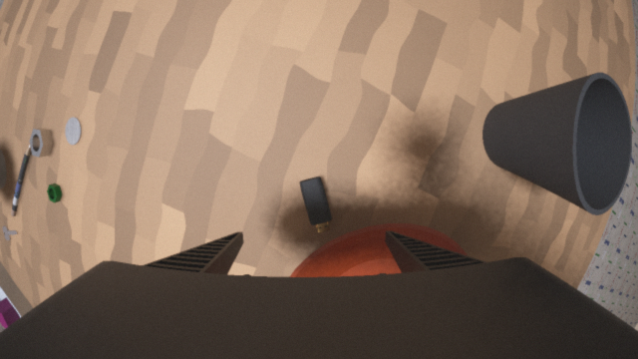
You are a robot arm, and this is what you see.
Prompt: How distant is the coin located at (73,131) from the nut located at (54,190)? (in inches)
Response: 2.5

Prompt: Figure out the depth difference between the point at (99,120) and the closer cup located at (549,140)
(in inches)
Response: 2.7

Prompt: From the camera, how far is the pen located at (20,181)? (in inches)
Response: 6.7

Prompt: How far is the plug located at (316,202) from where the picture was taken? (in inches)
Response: 6.8

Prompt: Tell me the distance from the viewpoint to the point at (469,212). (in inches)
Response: 7.3

